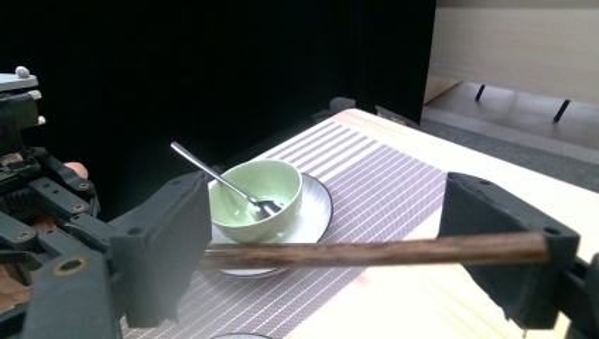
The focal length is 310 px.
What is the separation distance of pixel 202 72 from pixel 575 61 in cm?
147.3

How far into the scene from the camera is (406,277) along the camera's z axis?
1.044 feet

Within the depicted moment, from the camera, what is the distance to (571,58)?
1.167m

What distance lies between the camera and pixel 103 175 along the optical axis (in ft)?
4.073

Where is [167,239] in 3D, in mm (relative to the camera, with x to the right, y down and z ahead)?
(-28, 15, 65)

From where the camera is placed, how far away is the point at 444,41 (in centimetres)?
153.2

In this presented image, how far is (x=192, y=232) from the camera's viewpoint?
3.03 inches

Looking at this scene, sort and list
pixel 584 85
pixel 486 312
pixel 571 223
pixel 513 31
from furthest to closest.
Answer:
pixel 513 31 > pixel 584 85 > pixel 571 223 > pixel 486 312

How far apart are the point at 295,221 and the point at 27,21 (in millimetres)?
1104

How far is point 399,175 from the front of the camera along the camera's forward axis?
0.447 m

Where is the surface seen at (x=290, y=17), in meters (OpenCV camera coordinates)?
(-0.040, -0.719, 1.457)

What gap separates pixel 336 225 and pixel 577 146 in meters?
1.553

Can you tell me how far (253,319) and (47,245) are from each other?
21.9 cm

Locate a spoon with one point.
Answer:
(214,173)

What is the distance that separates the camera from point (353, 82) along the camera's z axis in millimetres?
1681

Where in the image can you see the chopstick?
(375, 253)

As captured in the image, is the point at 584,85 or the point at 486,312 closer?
the point at 486,312

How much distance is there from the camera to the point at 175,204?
6.9 cm

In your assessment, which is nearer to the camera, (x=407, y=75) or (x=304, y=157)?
(x=304, y=157)
